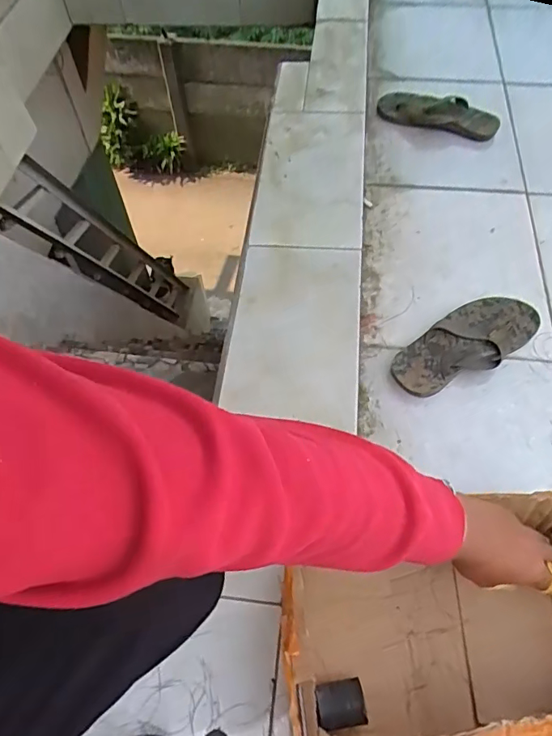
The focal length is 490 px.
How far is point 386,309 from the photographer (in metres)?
0.830

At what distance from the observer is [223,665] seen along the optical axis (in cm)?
57.8

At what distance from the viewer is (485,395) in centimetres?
74.0

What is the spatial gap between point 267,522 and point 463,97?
108.7 centimetres

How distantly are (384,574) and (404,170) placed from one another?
765 mm

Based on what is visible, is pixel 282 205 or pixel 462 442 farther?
pixel 282 205

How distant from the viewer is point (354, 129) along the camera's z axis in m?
0.962

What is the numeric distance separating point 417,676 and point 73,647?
1.370ft

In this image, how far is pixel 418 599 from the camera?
601mm

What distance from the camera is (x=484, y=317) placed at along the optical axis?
0.799 meters

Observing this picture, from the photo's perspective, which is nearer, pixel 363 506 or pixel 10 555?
pixel 10 555

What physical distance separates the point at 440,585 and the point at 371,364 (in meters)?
0.327

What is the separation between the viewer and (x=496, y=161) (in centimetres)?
100.4

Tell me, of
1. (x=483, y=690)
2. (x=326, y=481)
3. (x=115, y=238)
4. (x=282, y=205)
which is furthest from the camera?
(x=115, y=238)

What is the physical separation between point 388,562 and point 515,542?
0.621 feet

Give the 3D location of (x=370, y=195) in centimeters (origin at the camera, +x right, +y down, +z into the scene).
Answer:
(18.1, -33.1, 94.1)

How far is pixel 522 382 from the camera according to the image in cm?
74.7

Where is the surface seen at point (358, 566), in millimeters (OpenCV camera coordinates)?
(62, 149, 369)

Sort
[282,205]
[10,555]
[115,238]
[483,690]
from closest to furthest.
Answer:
1. [10,555]
2. [483,690]
3. [282,205]
4. [115,238]

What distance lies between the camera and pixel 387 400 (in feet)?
2.432

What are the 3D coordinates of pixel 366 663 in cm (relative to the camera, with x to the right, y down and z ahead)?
(10.5, 34.4, 57.1)

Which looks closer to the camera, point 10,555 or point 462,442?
point 10,555

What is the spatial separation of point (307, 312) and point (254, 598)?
404 mm
